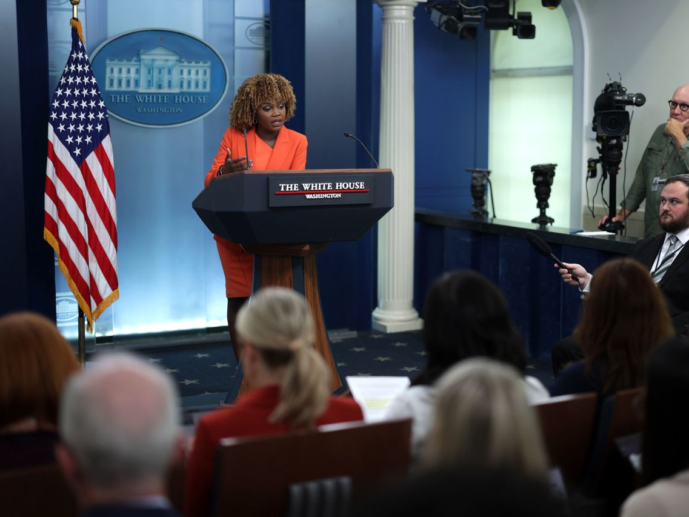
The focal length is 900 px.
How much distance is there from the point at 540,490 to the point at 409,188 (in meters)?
5.91

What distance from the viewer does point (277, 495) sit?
1764mm

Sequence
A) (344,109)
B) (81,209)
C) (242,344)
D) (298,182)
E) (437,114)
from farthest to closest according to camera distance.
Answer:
1. (437,114)
2. (344,109)
3. (81,209)
4. (298,182)
5. (242,344)

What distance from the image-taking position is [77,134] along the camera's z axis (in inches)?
200

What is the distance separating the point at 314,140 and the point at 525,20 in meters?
2.14

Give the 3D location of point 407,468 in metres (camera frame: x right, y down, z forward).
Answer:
(0.13, 0.43, 1.85)

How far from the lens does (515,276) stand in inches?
238

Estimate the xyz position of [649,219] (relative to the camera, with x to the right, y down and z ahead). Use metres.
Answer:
(2.08, -0.26, 6.07)

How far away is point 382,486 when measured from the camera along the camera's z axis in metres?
0.91

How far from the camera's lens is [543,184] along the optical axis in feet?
20.5

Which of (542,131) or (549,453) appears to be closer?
(549,453)

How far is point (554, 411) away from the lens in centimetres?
200

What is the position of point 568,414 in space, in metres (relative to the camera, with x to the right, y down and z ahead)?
(0.51, 0.36, 2.04)

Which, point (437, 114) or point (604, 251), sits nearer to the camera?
point (604, 251)

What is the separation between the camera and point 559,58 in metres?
7.79

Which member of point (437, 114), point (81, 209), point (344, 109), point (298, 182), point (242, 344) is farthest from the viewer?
point (437, 114)

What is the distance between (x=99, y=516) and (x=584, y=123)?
22.3ft

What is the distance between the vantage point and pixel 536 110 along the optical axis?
7.98 metres

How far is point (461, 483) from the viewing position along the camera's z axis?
2.63 feet

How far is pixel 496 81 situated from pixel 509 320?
243 inches

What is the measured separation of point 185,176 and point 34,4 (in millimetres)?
1491

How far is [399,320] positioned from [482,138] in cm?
201

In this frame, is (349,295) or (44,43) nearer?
(44,43)
